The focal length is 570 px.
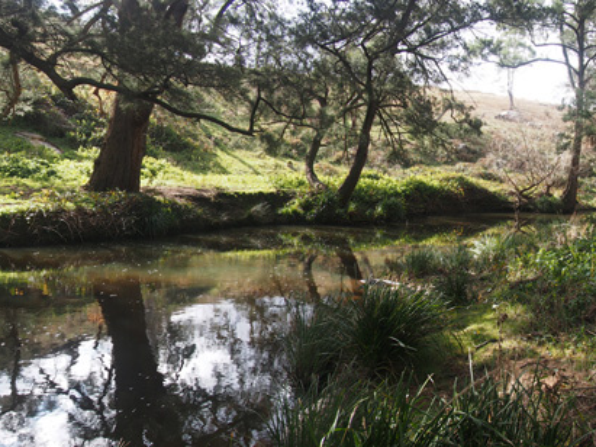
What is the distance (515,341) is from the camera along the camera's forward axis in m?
4.59

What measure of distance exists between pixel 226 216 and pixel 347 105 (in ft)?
13.0

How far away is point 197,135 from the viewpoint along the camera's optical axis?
17343mm

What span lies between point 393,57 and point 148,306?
8709 mm

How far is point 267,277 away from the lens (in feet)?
27.3

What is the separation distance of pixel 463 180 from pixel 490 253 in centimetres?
1291

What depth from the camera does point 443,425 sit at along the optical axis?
259 centimetres

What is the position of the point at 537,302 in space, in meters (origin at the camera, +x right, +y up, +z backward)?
(1.95, -0.65, -5.08)

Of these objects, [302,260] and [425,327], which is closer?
[425,327]

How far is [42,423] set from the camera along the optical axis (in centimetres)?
358

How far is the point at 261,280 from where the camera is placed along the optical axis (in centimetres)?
810

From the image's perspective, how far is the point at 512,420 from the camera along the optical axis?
2741 mm

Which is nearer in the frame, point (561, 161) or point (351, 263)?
point (351, 263)

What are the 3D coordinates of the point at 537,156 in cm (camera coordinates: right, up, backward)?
(756, 217, -1973)

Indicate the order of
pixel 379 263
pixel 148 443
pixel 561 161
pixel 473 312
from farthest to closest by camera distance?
pixel 561 161 → pixel 379 263 → pixel 473 312 → pixel 148 443

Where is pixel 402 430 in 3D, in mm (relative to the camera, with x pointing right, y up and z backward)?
(440, -893, -2567)

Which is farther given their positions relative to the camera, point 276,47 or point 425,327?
point 276,47

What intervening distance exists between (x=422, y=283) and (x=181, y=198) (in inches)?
313

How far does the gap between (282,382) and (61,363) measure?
1859 mm

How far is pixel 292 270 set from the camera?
898 cm

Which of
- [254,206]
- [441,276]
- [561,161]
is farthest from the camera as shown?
[561,161]

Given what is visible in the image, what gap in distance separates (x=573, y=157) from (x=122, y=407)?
1665cm

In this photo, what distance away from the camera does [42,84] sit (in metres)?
12.7
